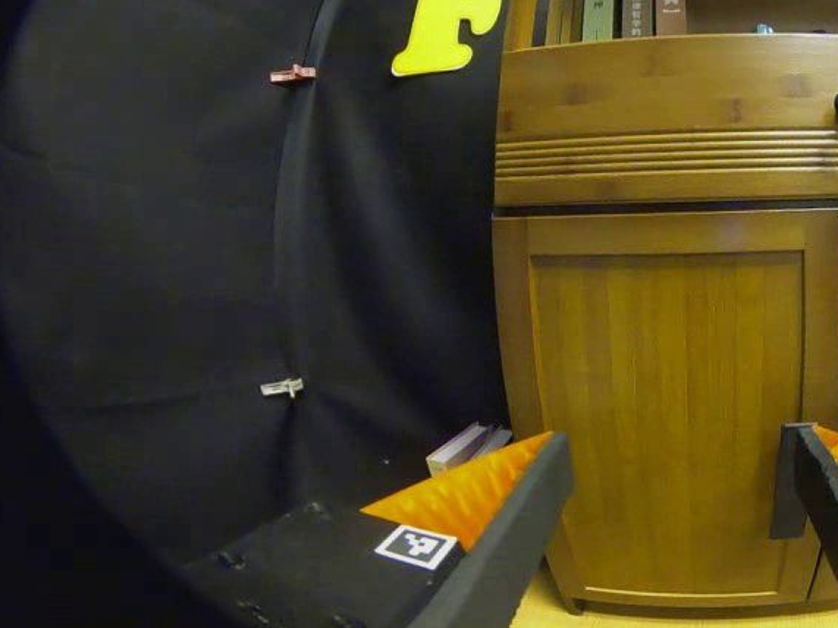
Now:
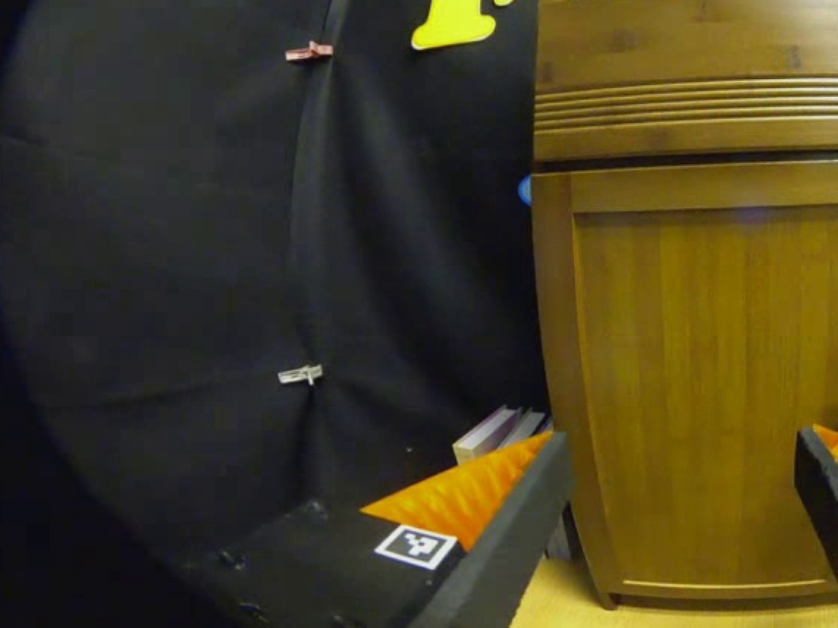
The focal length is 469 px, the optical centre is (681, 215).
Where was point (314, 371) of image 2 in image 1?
[295, 385]
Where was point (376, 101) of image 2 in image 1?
[357, 125]
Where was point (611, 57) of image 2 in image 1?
[566, 110]
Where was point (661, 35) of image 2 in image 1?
[612, 89]
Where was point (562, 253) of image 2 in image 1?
[520, 290]
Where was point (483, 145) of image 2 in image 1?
[458, 172]
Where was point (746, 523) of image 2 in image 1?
[695, 536]
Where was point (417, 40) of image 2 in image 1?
[397, 67]
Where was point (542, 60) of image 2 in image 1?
[503, 110]
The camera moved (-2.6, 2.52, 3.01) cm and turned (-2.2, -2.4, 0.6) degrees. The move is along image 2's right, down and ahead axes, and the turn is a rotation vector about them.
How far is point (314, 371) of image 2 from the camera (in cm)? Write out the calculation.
Same point in image 1: (295, 385)
Lens distortion: too large to triangulate
Depth ≈ 66.4 cm
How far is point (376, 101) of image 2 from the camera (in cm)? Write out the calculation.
Same point in image 1: (357, 125)
Lens distortion: too large to triangulate
Depth ≈ 75.9 cm
